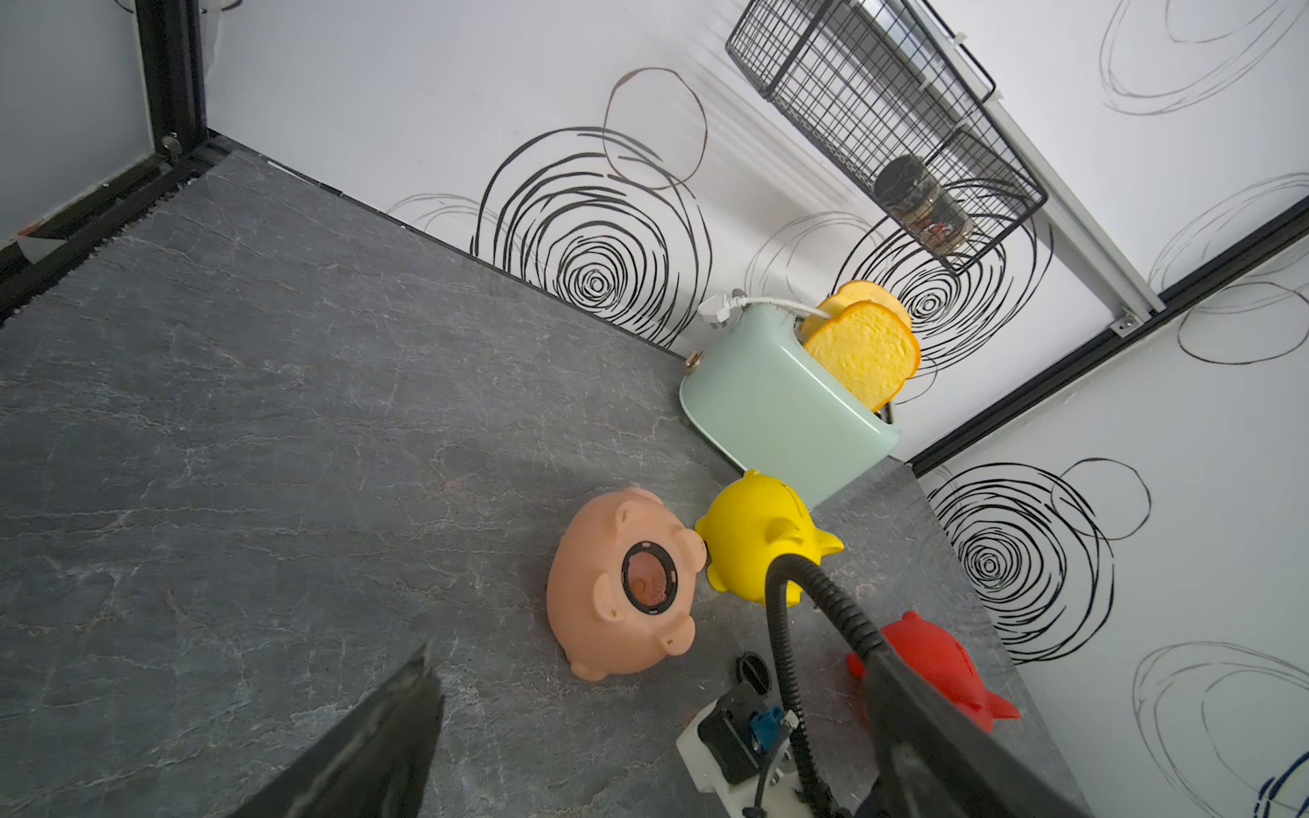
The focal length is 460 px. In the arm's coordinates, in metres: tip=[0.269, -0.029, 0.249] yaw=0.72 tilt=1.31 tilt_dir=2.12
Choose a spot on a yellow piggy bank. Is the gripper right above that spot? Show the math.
Yellow piggy bank: at (761, 540)
Where the gripper would land: (400, 814)
Error right in the image: about 0.222 m
Error up in the image: about 0.182 m
Image right, in the arm's axes = (cos(yaw), sin(yaw)) = (cos(0.72), sin(0.72)) = (0.752, 0.659)
Image up, in the arm's axes = (-sin(yaw), cos(yaw)) = (-0.659, 0.752)
Move = error right * image right + error up * image up = 0.222 * (0.752, 0.659) + 0.182 * (-0.659, 0.752) = (0.047, 0.283) m
Target = tip + move = (0.269, -0.029) + (0.047, 0.283) = (0.316, 0.254) m
Length of the move = sqrt(0.047^2 + 0.283^2) = 0.287 m
Lined up (within 0.02 m)? 0.287 >= 0.02, so no
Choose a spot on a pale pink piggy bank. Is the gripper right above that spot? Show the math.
Pale pink piggy bank: at (608, 587)
Where the gripper would land: (400, 814)
Error right in the image: about 0.067 m
Error up in the image: about 0.096 m
Image right, in the arm's axes = (cos(yaw), sin(yaw)) = (cos(0.72), sin(0.72)) = (0.752, 0.659)
Image up, in the arm's axes = (-sin(yaw), cos(yaw)) = (-0.659, 0.752)
Move = error right * image right + error up * image up = 0.067 * (0.752, 0.659) + 0.096 * (-0.659, 0.752) = (-0.013, 0.116) m
Target = tip + move = (0.269, -0.029) + (-0.013, 0.116) = (0.256, 0.087) m
Length of the move = sqrt((-0.013)^2 + 0.116^2) = 0.117 m
Lined up (within 0.02 m)? 0.117 >= 0.02, so no
